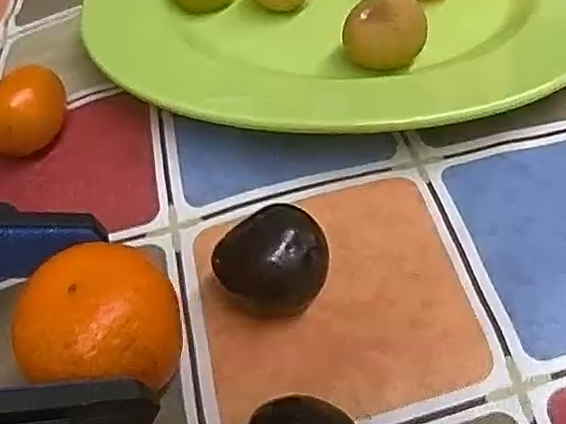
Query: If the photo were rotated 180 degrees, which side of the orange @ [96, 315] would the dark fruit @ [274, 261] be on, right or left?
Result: left
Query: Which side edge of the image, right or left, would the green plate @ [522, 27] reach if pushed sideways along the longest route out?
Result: left
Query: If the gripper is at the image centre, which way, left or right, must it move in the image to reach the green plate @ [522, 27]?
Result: right
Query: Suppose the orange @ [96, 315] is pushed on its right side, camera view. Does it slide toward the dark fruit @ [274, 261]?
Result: no
